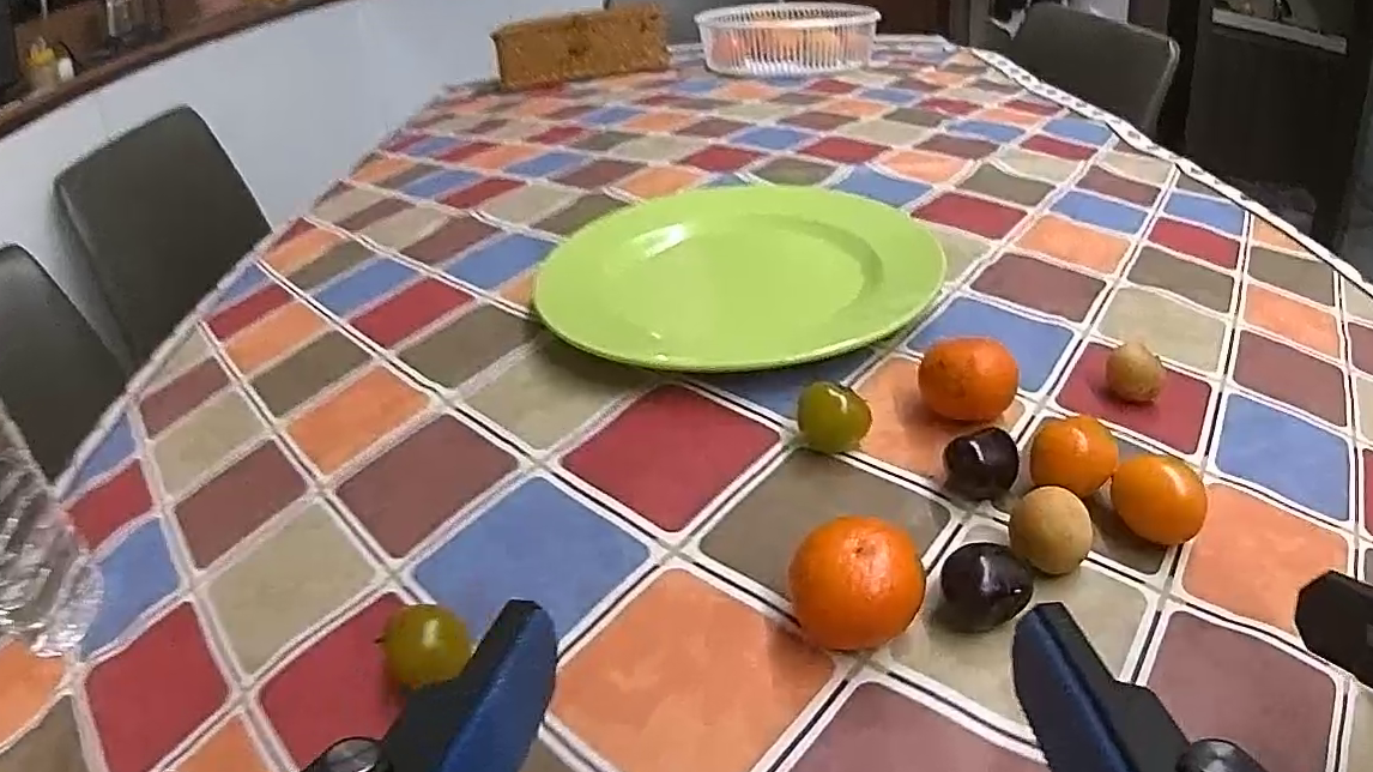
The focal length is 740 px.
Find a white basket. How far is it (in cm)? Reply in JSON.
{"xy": [788, 36], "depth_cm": 88.1}
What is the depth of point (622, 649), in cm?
21.7
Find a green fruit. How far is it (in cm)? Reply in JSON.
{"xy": [834, 416], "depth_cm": 27.6}
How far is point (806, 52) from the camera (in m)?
0.910
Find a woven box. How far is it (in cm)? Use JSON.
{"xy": [578, 42], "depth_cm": 93.5}
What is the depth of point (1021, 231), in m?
0.465
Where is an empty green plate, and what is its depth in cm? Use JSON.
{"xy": [739, 287], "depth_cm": 39.6}
